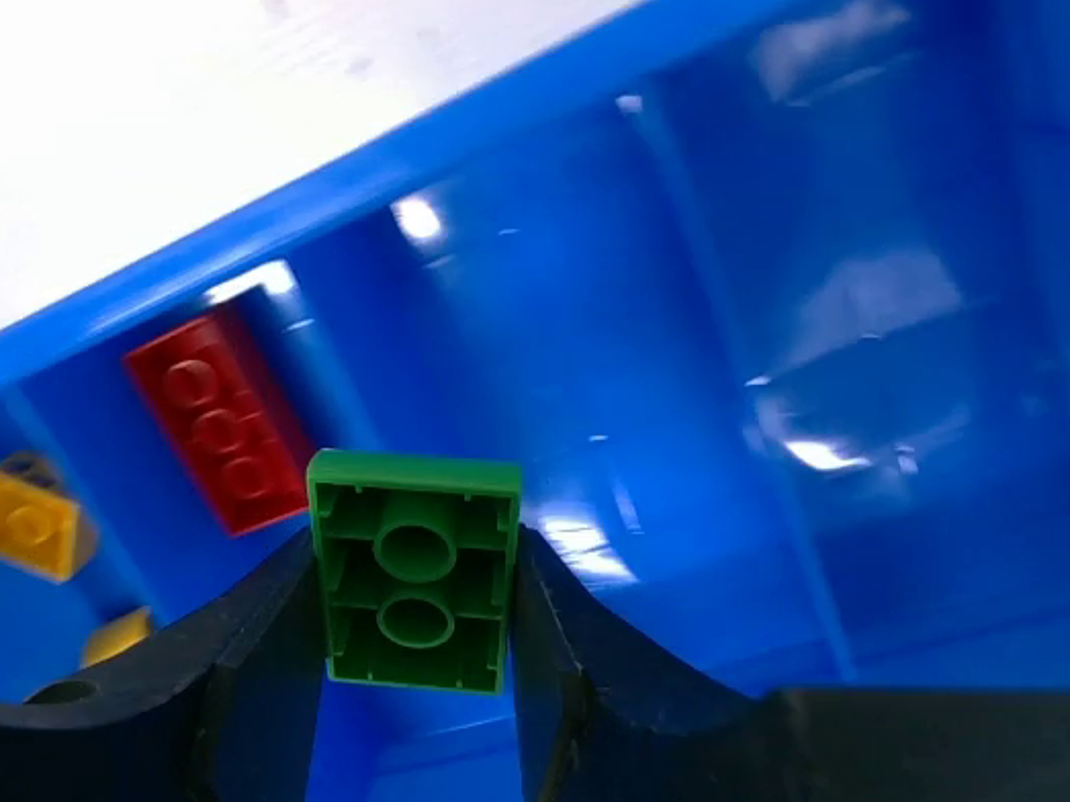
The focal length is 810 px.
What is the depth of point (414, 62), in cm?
21.1
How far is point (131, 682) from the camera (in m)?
0.078
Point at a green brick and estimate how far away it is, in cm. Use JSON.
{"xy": [416, 532], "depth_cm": 13.0}
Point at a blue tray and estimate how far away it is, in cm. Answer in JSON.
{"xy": [733, 266], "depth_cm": 21.4}
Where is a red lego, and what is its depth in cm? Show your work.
Location: (201, 377)
Endpoints: (175, 329), (282, 518)
Size in the image = √((282 − 175)² + (518 − 329)²) = 217 px
Physical size ≈ 6.3 cm
Depth = focal length × physical size ÷ size in the image = 810 × 6.3 ÷ 217 = 23.5 cm
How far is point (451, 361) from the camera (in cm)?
23.7
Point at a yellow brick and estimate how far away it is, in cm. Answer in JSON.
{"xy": [37, 530], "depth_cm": 26.1}
